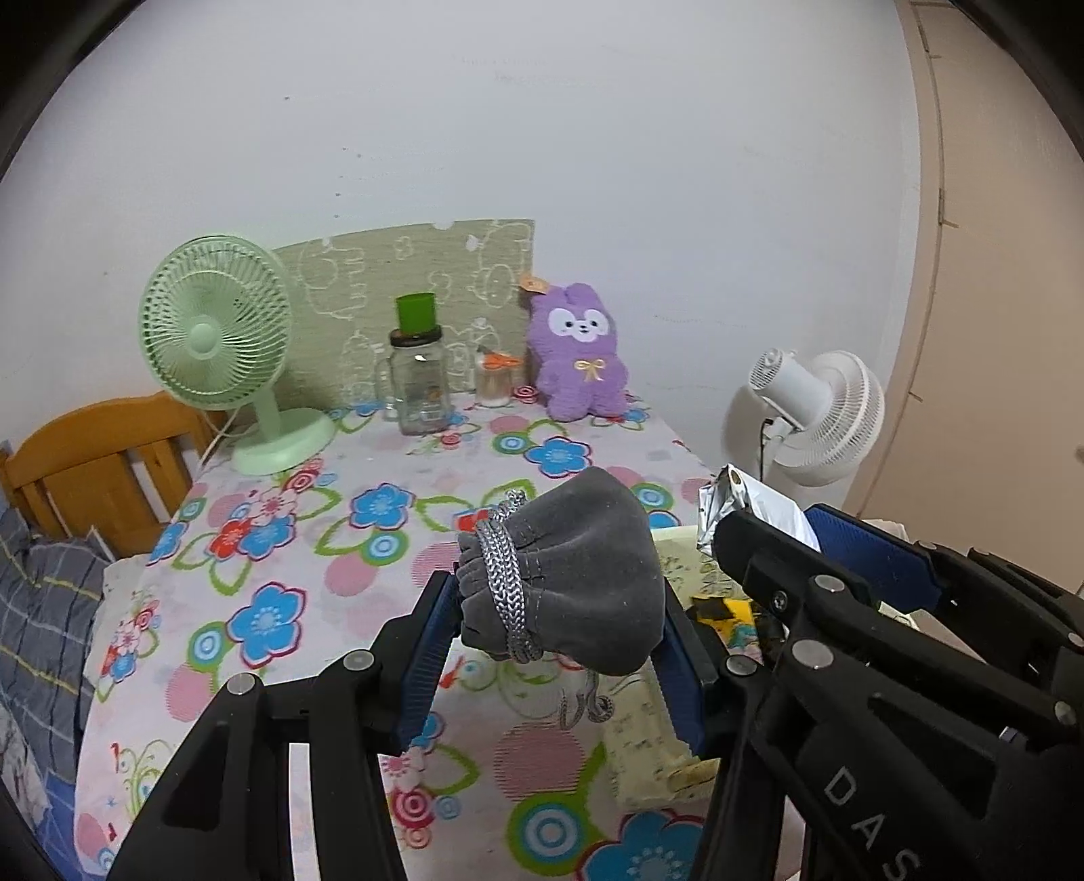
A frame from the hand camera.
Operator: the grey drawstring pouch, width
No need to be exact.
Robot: 5 centimetres
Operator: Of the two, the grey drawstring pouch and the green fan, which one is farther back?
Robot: the green fan
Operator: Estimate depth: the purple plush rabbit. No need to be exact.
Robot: 58 centimetres
